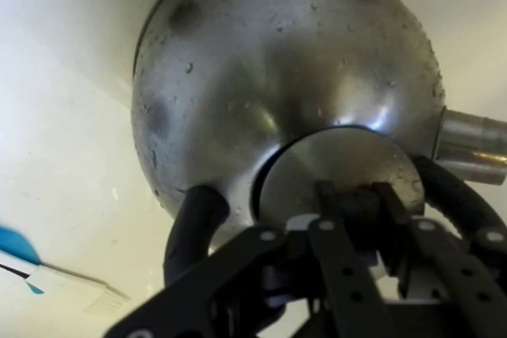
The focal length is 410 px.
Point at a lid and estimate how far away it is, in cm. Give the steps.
Pixel: (335, 157)
Endpoints: (265, 178), (415, 168)
Span in pixels = √((415 − 265)² + (178 − 168)²) = 150 px
True span ≈ 5.8 cm
Depth = focal length × true span / span in pixels = 410 × 5.8 / 150 = 15.9 cm
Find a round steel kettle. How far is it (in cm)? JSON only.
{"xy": [273, 65], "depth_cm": 15.6}
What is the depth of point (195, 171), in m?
0.167
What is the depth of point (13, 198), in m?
0.307
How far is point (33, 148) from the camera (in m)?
0.288
